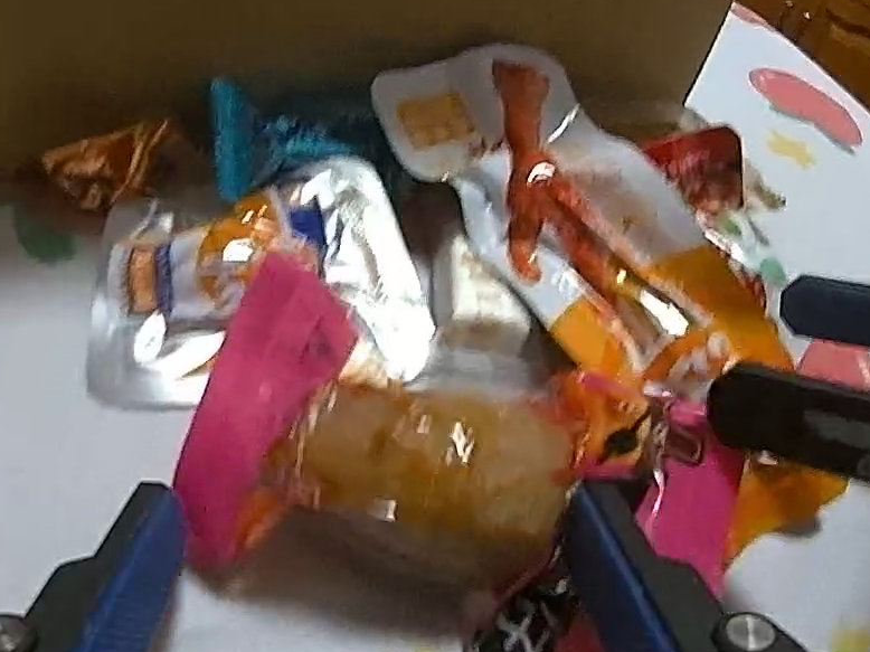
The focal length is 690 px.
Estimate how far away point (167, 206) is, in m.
0.179
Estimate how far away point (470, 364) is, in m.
0.165
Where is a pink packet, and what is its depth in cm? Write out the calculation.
Location: (287, 343)
Edge pixels: (188, 523), (321, 280)
Apparent size = √((321 - 188)² + (523 - 280)²) = 277 px
Physical size ≈ 5.4 cm
Distance = focal length × physical size / apparent size = 690 × 5.4 / 277 = 13.5 cm
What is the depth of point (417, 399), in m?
0.124
